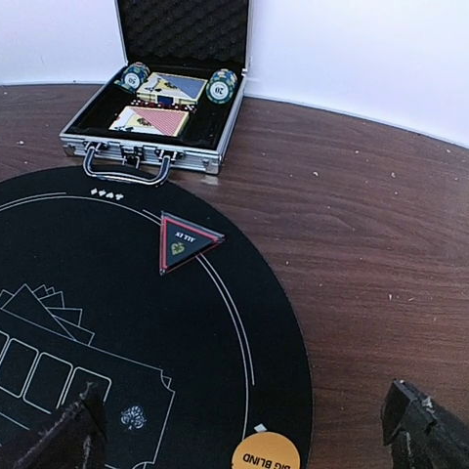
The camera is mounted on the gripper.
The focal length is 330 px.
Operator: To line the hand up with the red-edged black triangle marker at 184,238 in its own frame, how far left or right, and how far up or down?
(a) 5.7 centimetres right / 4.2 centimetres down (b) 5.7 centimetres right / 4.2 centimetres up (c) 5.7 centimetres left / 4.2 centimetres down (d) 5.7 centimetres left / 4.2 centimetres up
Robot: (c) 5.7 centimetres left / 4.2 centimetres down
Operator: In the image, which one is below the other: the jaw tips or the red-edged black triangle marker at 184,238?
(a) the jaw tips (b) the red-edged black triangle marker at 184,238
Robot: (a) the jaw tips
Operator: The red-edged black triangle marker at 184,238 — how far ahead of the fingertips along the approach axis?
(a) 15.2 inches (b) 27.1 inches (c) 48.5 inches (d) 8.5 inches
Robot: (d) 8.5 inches
